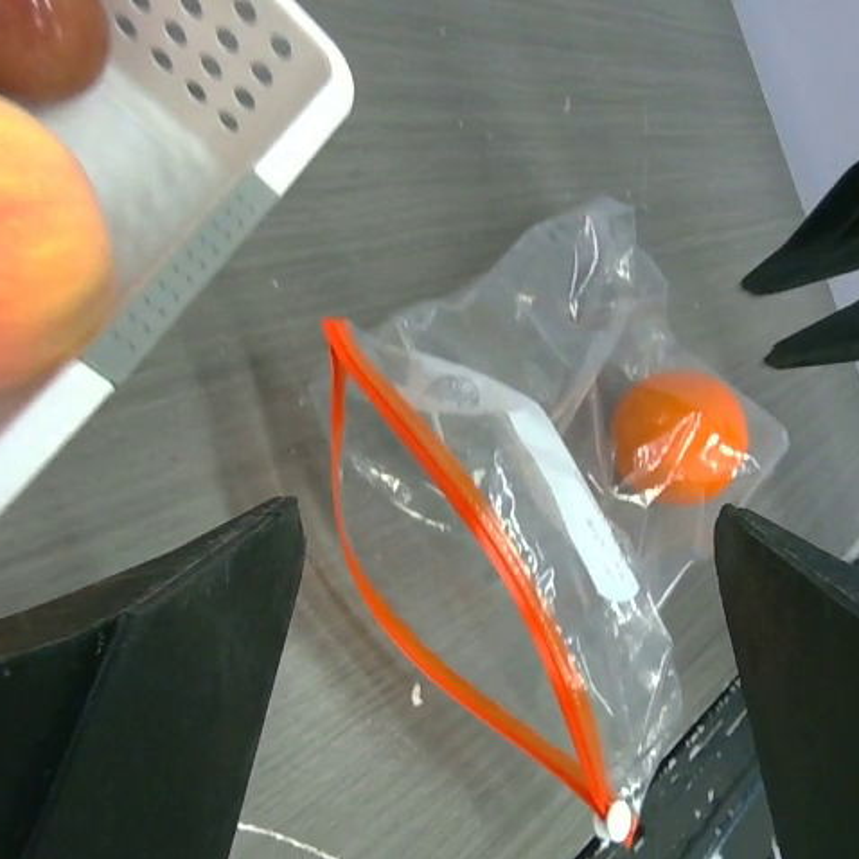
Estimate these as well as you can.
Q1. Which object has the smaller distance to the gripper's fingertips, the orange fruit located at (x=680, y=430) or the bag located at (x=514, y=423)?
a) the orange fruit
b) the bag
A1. b)

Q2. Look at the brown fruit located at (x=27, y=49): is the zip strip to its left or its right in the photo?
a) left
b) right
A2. b)

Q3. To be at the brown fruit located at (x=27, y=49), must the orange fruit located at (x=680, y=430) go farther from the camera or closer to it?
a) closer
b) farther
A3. a)

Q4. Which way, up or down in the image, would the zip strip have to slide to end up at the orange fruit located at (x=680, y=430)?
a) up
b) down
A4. a)

